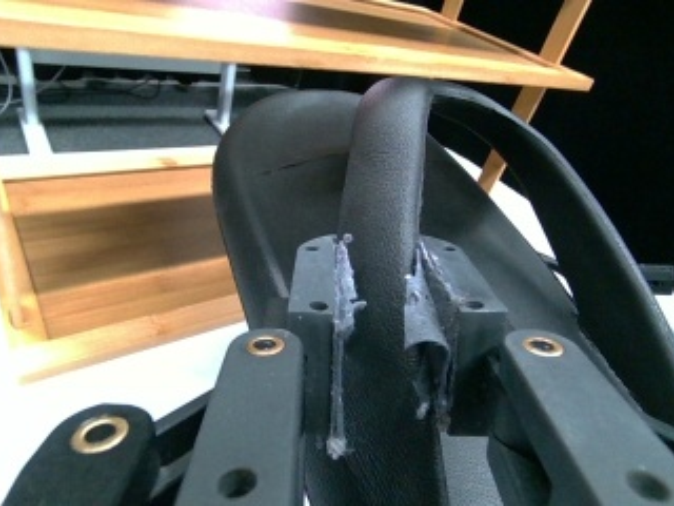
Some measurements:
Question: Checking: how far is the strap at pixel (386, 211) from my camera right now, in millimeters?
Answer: 112 millimeters

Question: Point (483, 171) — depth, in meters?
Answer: 0.506 meters

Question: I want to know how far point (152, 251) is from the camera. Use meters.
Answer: 0.353 meters

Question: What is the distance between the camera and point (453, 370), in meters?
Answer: 0.079 meters

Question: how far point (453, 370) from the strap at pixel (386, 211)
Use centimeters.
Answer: 4.5 centimeters

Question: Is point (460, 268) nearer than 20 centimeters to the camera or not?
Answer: yes

